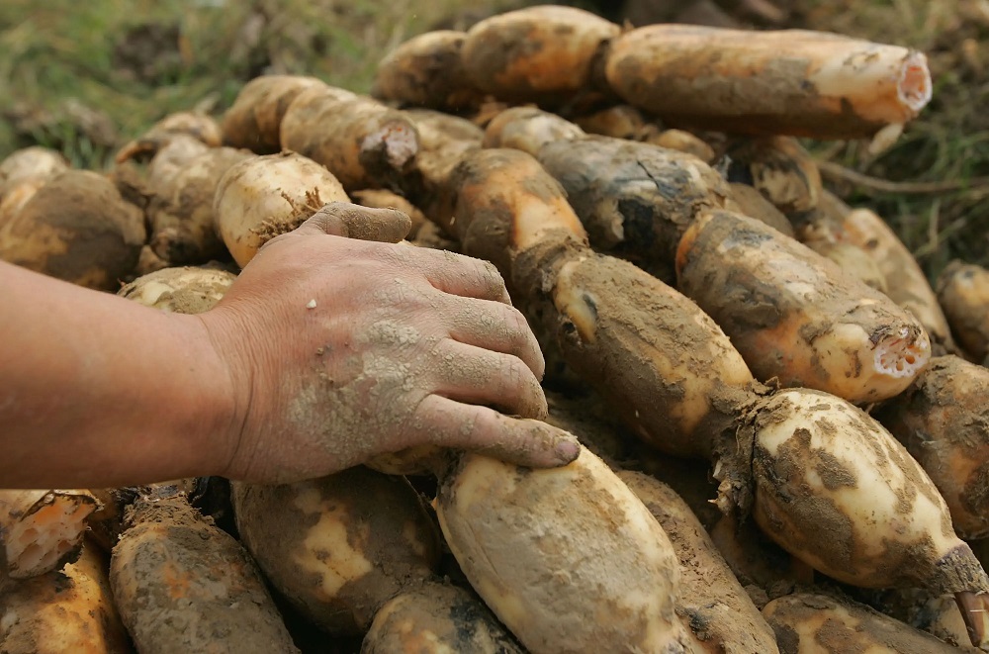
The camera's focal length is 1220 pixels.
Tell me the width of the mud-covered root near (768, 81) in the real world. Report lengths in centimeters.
5.6 cm
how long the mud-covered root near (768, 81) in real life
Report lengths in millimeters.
180 mm
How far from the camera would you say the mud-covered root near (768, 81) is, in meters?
0.671 m
